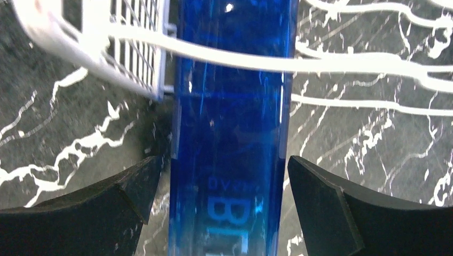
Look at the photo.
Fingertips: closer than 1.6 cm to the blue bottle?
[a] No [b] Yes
[a] No
